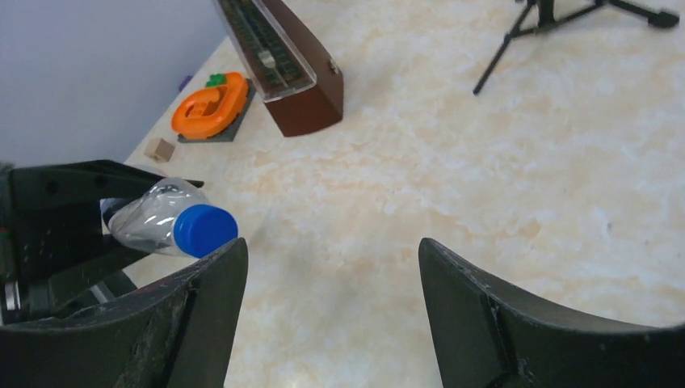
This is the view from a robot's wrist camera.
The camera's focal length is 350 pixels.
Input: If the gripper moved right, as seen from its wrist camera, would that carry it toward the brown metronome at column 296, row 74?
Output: No.
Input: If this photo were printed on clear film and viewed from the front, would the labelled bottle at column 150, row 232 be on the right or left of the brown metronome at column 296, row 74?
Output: Left.
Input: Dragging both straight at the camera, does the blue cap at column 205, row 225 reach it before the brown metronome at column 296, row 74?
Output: Yes.
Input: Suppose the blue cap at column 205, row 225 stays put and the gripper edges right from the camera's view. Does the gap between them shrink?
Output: No.
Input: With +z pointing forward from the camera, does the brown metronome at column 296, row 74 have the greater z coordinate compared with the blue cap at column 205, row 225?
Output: Yes.
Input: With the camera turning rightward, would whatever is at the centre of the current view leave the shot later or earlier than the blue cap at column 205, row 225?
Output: Later.
